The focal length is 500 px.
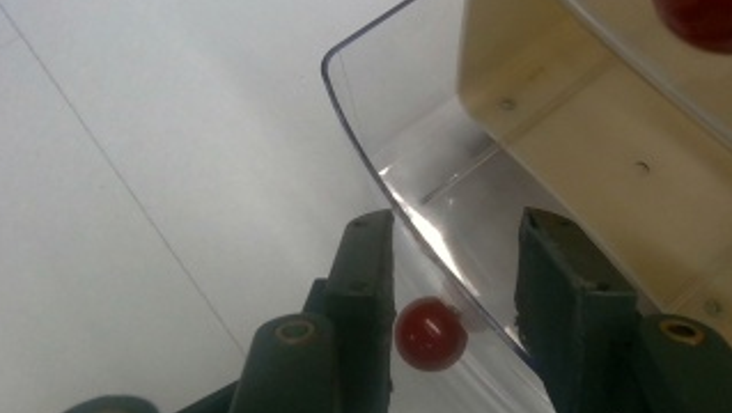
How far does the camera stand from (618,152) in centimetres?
16.5

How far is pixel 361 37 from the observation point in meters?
0.22

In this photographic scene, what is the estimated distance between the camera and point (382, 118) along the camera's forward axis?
0.663ft

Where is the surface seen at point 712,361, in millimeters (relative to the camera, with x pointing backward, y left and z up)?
(-59, -45, -20)

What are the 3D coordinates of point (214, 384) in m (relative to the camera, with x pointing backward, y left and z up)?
(-0.172, 0.051, -0.060)

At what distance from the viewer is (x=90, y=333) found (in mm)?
185

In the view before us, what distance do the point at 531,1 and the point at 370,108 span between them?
2.94 inches

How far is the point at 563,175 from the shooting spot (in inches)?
6.46

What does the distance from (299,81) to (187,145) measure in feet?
0.17

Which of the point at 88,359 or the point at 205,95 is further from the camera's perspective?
the point at 205,95

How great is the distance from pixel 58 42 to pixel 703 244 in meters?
0.27

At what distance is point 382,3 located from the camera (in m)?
0.22

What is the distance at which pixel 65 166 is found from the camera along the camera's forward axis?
0.698 feet

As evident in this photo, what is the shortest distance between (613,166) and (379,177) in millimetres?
84

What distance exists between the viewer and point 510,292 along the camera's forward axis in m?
0.17

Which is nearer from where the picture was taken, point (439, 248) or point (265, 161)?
point (439, 248)

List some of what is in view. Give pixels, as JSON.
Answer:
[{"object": "clear door", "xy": [409, 154]}, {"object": "small red knob", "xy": [427, 333]}]
